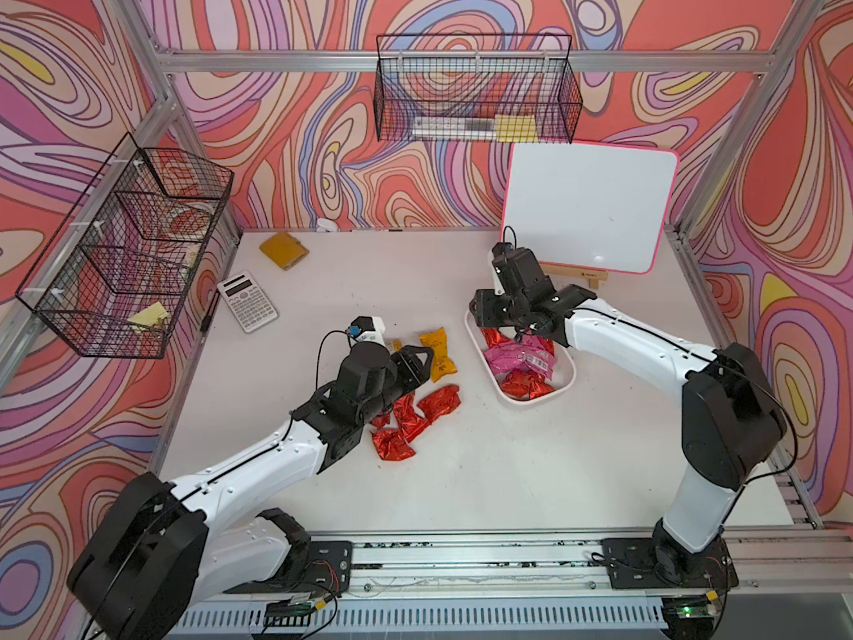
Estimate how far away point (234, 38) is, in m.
0.89
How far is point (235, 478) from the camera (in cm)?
48.9
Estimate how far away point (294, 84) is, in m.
0.97
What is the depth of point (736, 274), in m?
1.06
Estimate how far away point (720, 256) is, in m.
1.11
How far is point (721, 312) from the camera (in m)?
1.11
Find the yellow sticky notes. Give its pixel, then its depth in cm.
(511, 128), 83.6 cm
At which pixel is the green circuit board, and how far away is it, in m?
(294, 612), 0.715 m
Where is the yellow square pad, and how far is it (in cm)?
(286, 251), 118.0 cm
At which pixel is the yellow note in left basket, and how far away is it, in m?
(153, 315), 0.726 m
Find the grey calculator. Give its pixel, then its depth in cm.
(245, 300), 106.8 cm
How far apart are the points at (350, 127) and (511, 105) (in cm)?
35.9
